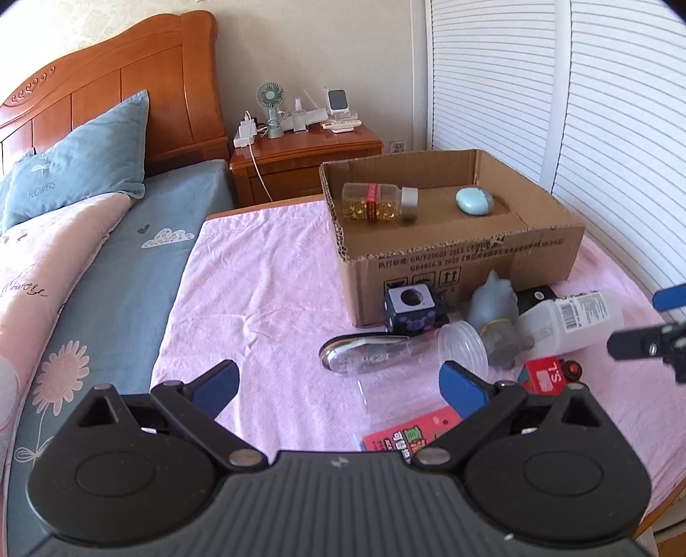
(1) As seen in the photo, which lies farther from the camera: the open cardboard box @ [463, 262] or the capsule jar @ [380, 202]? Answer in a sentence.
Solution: That would be the capsule jar.
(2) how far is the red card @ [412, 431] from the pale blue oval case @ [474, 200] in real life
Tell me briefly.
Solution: ~0.300 m
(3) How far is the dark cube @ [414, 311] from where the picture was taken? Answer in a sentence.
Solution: That's 0.229 m.
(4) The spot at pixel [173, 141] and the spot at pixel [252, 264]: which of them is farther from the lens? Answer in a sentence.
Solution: The spot at pixel [173, 141], it's more distant.
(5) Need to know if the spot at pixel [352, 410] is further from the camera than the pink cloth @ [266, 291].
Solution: no
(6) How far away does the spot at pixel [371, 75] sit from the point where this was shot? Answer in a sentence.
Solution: It's about 1.093 m away.
